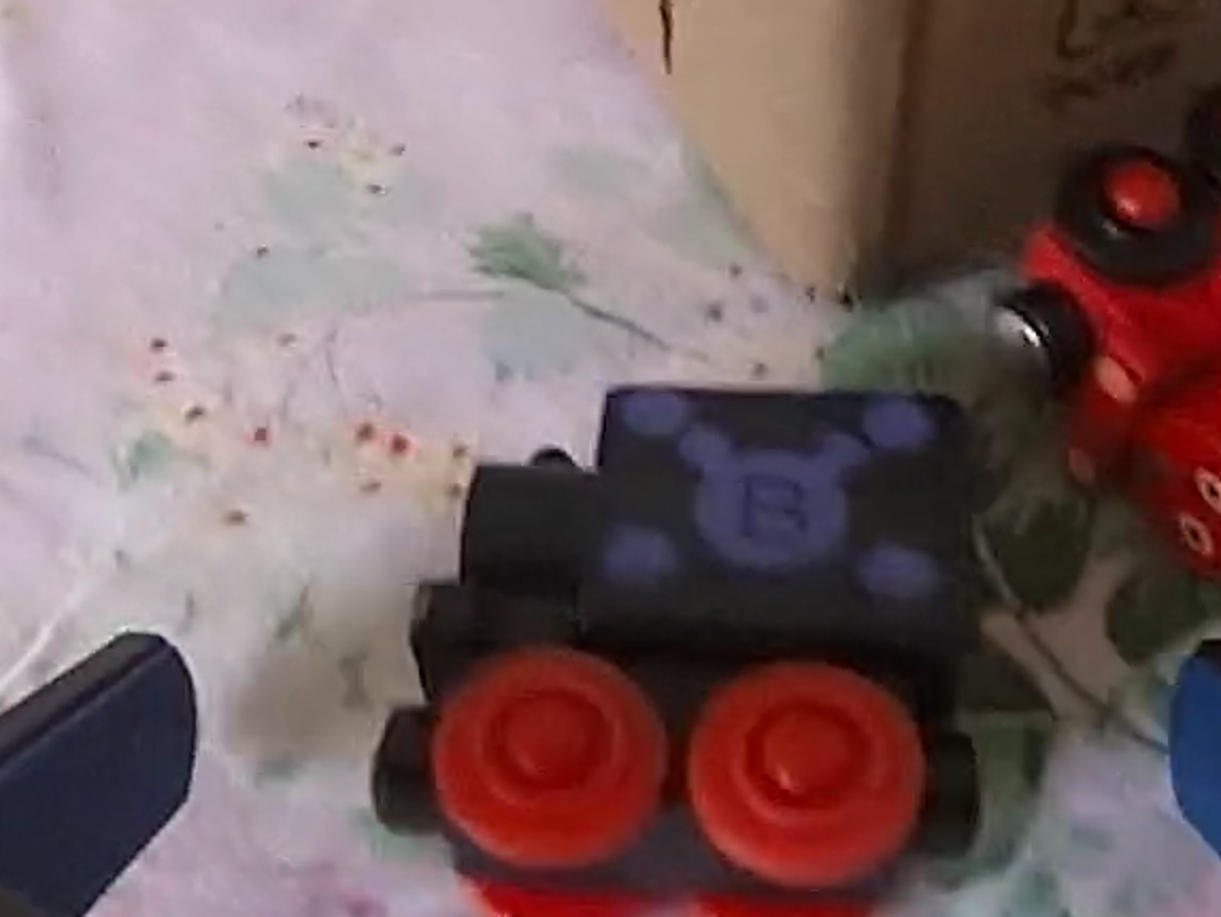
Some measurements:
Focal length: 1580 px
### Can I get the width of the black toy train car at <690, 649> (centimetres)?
About 4.8 centimetres across.

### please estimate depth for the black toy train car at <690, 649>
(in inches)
Maybe 5.1 inches.

